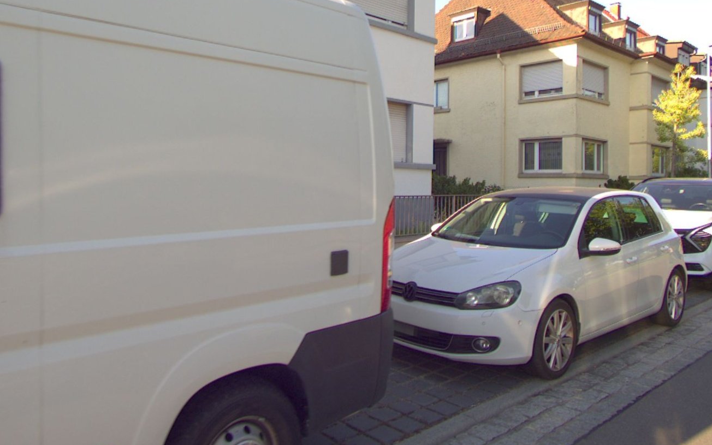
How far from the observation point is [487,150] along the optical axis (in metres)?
24.2

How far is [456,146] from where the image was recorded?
83.2ft

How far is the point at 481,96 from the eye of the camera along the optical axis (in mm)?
24216

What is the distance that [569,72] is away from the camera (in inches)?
840

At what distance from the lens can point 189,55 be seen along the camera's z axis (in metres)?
2.07

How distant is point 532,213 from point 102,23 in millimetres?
5153

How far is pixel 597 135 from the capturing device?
22.4m

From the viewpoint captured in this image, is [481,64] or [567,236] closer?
[567,236]

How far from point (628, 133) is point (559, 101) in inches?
193

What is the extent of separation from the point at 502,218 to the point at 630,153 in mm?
21163

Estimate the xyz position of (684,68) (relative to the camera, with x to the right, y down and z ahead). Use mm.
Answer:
(16482, -7492, 27695)

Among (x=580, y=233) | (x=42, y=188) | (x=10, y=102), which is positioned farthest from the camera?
(x=580, y=233)

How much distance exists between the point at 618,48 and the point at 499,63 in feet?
15.8

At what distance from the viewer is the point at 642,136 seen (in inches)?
970

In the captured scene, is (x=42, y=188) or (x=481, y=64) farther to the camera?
(x=481, y=64)

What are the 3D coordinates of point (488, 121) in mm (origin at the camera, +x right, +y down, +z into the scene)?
(5823, -4346, 24052)

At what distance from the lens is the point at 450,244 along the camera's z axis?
16.4 feet

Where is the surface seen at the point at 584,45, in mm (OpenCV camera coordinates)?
(8907, -6705, 21255)

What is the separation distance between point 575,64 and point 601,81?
2.44m

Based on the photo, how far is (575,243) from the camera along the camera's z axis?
4.76 metres

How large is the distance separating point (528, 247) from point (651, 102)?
23.2 m

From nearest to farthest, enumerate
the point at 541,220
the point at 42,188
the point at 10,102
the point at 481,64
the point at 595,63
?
the point at 10,102 → the point at 42,188 → the point at 541,220 → the point at 595,63 → the point at 481,64

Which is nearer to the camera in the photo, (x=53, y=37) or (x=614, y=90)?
(x=53, y=37)
